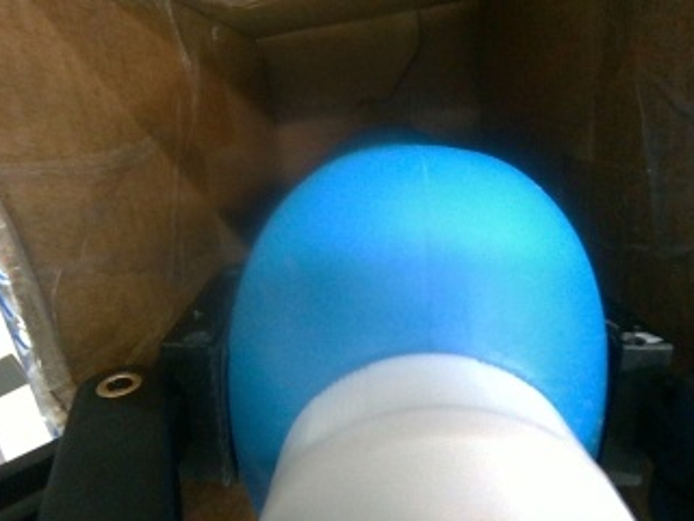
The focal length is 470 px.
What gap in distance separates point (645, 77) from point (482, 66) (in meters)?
0.12

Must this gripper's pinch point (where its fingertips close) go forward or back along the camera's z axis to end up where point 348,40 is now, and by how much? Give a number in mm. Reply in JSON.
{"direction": "forward", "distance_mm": 84}

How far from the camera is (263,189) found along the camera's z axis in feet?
0.58

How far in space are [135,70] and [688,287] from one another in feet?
0.35

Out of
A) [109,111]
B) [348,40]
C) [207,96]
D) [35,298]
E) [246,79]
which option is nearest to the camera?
[35,298]

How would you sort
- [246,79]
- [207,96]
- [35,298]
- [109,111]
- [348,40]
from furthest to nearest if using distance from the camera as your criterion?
1. [348,40]
2. [246,79]
3. [207,96]
4. [109,111]
5. [35,298]

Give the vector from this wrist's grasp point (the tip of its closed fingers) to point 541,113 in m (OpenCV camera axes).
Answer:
(0.046, -0.049, 0.020)

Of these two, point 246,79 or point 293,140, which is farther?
point 293,140

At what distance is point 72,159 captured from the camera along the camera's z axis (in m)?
0.07

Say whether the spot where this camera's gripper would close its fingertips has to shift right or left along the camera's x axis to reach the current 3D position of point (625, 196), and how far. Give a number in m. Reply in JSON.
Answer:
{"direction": "right", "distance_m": 0.046}

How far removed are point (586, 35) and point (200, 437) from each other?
0.373 ft

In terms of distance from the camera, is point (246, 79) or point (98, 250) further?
point (246, 79)

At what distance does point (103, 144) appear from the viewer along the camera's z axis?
8.1 cm

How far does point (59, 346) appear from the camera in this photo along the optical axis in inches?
2.60

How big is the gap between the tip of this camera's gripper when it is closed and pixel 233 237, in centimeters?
5.0

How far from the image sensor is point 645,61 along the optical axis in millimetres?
82

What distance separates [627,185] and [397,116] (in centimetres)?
12.9

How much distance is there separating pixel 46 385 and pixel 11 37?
4.7 centimetres

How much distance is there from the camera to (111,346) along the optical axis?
0.228 feet

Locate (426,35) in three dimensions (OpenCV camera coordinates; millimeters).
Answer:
(33, -94, 196)

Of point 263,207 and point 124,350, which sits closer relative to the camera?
point 124,350

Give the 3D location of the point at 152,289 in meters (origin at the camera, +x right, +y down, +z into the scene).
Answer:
(-0.036, 0.005, 0.086)

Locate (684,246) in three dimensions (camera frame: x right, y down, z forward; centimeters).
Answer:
(5.5, -0.2, 7.6)

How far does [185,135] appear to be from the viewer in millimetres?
113

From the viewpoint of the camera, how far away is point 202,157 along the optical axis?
12.2 centimetres

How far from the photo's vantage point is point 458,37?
19.5cm

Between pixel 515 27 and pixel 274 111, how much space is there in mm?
102
